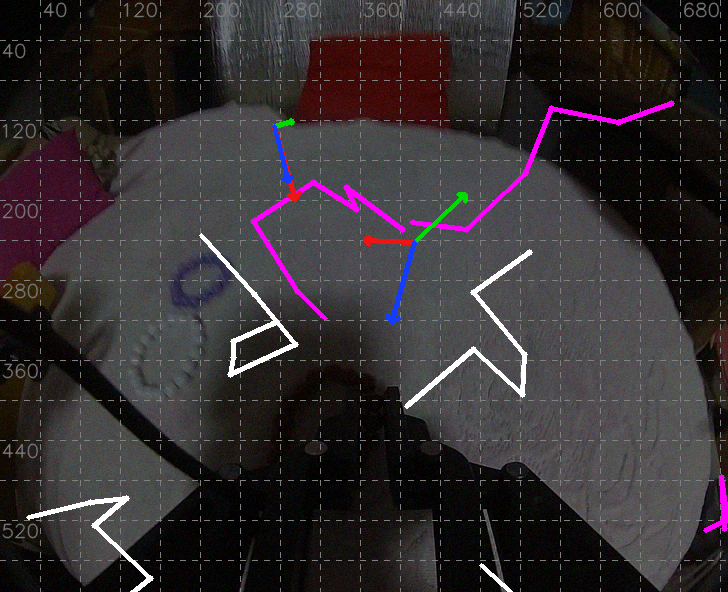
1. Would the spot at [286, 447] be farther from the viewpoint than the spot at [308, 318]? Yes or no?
No.
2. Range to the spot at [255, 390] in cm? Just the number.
13.6
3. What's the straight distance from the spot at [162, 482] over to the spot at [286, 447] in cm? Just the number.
7.8
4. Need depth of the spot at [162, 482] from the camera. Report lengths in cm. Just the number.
10.0
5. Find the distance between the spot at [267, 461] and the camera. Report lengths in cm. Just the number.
11.4
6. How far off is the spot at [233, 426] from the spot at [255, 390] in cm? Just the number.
2.3
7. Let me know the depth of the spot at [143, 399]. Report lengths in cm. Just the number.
12.7
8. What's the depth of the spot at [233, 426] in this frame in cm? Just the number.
12.3
